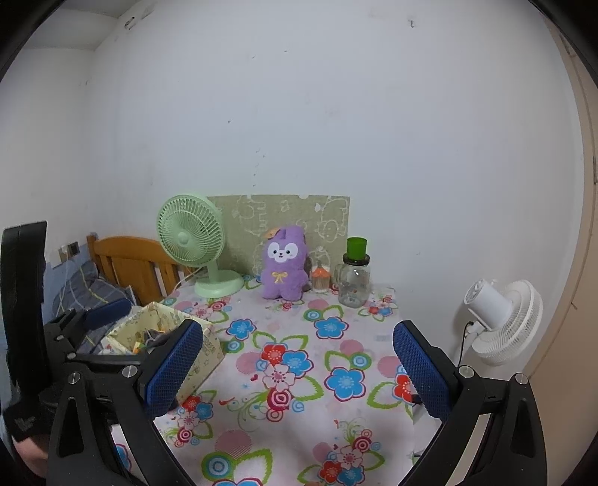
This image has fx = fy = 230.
The surface at (272, 294) and the surface at (106, 218) are 109.2 cm apart.
Depth-wise, of the surface at (106, 218) and the surface at (272, 294), the nearer is the surface at (272, 294).
The camera is separated from the surface at (257, 291) by 71.4 cm.
